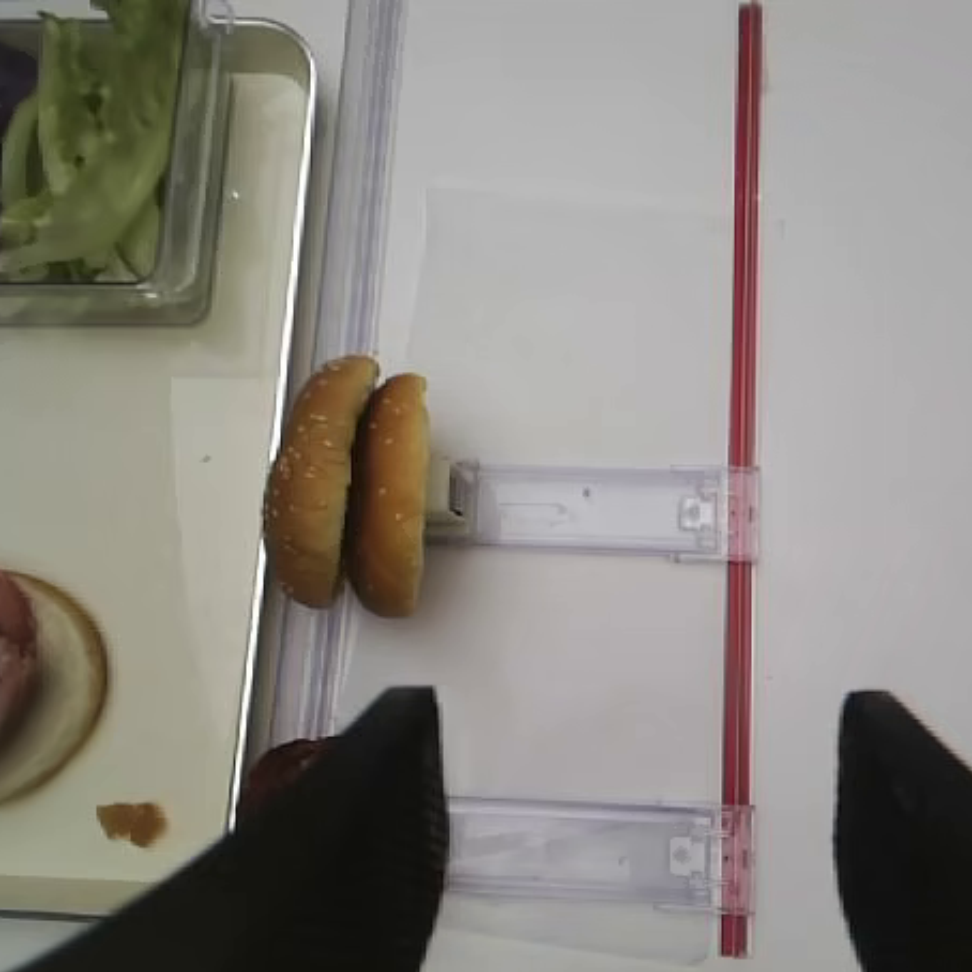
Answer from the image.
Query: Relative to the gripper, how far over to the left or right is the red strip? I need it in centimeters.
Result: 3.9 right
Query: Give the along-axis distance from the fingertip plane to the sesame bun seen at (x=309, y=476). I need it in centimeters.
Result: 21.7
Query: From the tips of the fingers, how far forward along the approach axis is the tray seen at (x=138, y=519)? I need it in centimeters.
Result: 29.5
Query: In which direction and by how much should the end effector translate sideways to align with the tray seen at (x=138, y=519)? I need it in centimeters.
Result: 20.3 left
Query: quick check: the sesame bun seen at (x=309, y=476) left or right of the tool tip
Result: left
